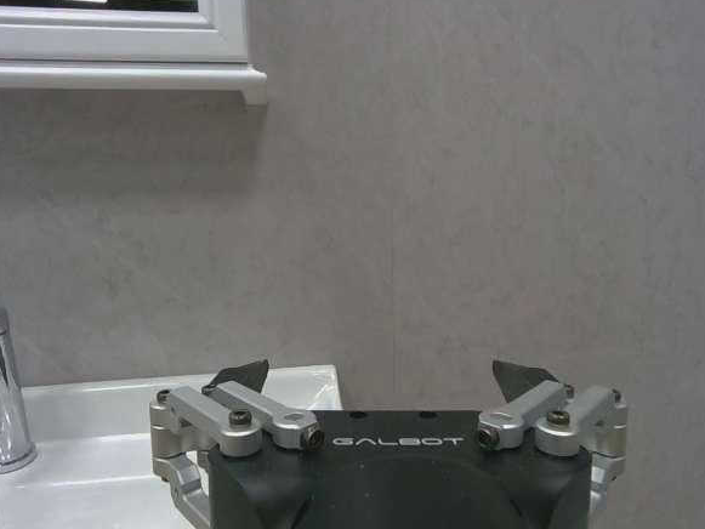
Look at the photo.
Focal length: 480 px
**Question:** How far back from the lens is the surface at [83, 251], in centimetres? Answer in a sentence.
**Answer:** The estimated depth of the surface at [83, 251] from the camera is 62.3 cm.

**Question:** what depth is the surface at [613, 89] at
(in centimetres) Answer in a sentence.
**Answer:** The surface at [613, 89] lies at roughly 69.5 cm from the camera.

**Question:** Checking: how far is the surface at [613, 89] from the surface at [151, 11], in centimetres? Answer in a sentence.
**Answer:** Between the surface at [613, 89] and the surface at [151, 11], the distance is 63.4 cm.

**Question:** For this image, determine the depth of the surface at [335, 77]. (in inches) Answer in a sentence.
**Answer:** Seen from the camera, the surface at [335, 77] lies at a depth of 25.1 in.

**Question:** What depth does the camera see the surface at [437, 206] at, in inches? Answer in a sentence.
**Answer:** The range from the camera to the surface at [437, 206] is 27.0 in.

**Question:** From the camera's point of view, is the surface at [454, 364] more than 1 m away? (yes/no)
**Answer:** No

